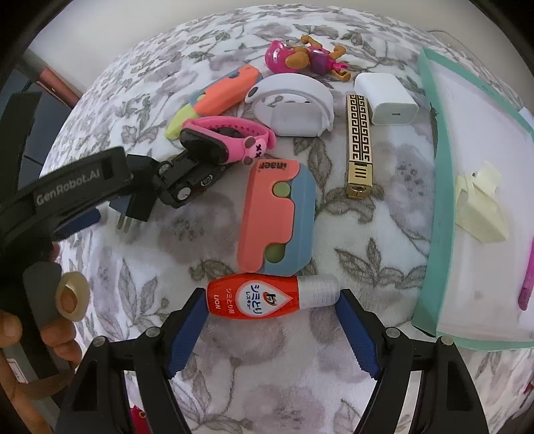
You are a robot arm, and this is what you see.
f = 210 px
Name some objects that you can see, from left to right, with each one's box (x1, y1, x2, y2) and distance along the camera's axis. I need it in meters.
black plastic part: [153, 151, 234, 208], 0.126 m
orange and blue toy: [165, 64, 263, 140], 0.147 m
pink wristband: [180, 116, 276, 165], 0.124 m
orange and blue toy: [237, 160, 316, 276], 0.114 m
white plastic watch band: [245, 73, 334, 137], 0.135 m
gold lighter: [346, 94, 372, 199], 0.111 m
white power adapter: [354, 73, 419, 125], 0.109 m

